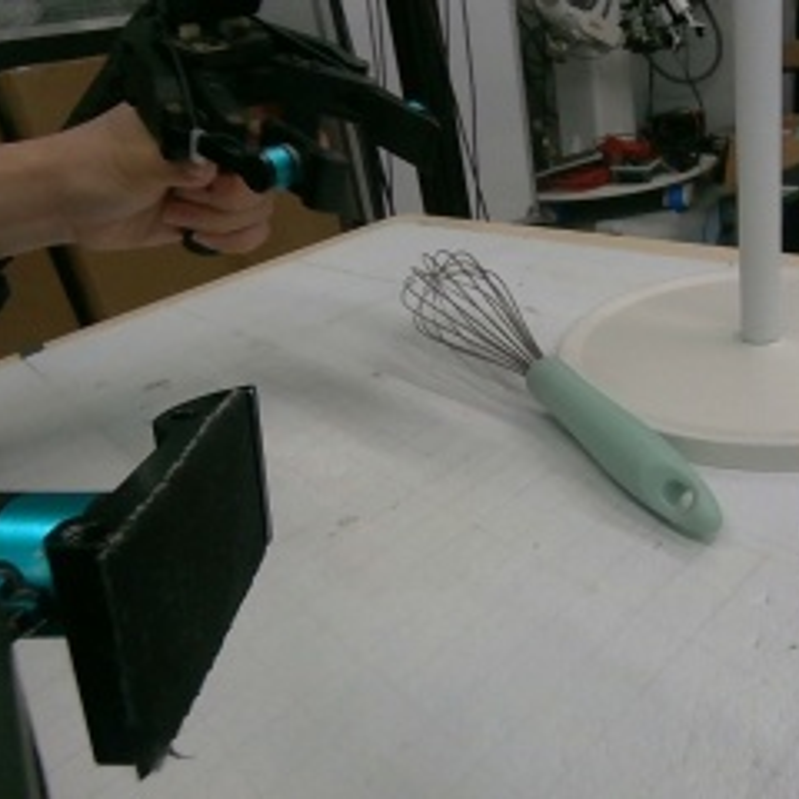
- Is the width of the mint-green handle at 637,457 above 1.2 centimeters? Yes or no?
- Yes.
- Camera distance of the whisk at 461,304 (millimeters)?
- 516 millimeters.
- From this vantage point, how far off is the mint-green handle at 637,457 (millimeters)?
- 278 millimeters.
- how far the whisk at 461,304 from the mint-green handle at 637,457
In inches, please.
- 10.4 inches.
